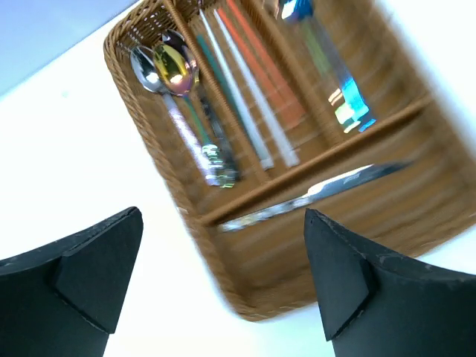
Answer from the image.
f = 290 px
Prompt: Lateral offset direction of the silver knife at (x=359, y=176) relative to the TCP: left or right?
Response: Right

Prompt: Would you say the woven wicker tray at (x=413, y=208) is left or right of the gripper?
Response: Right

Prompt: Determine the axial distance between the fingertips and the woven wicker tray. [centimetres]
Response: 10.3 cm

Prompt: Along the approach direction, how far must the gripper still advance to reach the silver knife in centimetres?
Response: 14.2 cm

